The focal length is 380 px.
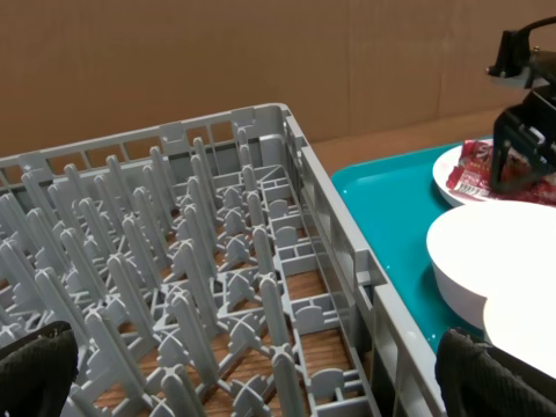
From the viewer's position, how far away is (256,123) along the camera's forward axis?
486 mm

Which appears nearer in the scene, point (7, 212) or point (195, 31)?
point (7, 212)

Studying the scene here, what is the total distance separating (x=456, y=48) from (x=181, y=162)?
441 millimetres

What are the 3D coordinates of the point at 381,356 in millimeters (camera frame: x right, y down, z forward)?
(52, 74, 192)

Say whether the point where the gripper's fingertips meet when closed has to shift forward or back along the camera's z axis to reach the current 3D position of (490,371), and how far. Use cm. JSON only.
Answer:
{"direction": "back", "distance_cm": 1.8}

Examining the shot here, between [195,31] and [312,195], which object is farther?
[195,31]

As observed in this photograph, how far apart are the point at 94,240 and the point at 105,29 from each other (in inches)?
11.71

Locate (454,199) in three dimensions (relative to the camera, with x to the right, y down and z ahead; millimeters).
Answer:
(179, -9, 390)

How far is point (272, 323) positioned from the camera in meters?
0.236

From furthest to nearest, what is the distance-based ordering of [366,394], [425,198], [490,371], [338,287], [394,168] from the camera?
[394,168], [425,198], [338,287], [366,394], [490,371]

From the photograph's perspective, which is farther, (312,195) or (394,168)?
(394,168)

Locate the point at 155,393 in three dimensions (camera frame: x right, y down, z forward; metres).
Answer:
(-0.084, 0.127, 0.253)

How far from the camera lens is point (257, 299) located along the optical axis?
31.6 centimetres

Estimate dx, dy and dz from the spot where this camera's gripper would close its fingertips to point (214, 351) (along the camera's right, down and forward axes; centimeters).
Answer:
(-4.2, 7.5, 18.9)

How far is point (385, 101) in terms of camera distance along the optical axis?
1.966ft

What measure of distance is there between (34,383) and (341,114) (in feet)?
1.893

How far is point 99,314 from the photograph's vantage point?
21.2 cm

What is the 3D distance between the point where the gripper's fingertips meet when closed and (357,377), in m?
0.172

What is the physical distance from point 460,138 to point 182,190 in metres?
0.402

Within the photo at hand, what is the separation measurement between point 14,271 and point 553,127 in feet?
1.566

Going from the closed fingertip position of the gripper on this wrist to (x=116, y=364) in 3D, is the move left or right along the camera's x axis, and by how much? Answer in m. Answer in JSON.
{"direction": "left", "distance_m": 0.095}

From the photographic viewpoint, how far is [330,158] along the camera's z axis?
0.560m

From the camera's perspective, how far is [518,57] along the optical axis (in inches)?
14.20

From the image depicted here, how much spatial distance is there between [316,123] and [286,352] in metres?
0.471

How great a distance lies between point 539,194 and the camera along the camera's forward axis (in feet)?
1.174

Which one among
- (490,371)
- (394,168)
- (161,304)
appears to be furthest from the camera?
(394,168)

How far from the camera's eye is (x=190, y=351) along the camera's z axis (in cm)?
24.0
